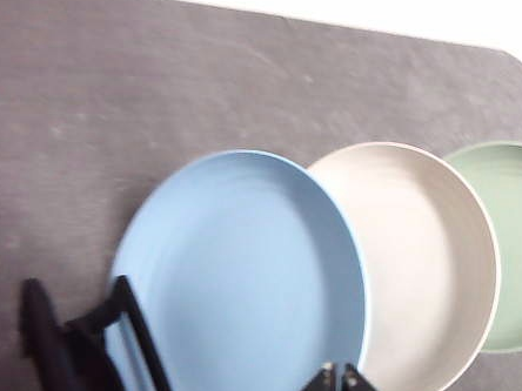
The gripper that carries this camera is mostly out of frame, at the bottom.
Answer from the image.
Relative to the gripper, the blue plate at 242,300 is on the left.
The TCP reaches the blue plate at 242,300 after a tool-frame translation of 6.3 cm to the left, 6.7 cm down and 20.7 cm forward.
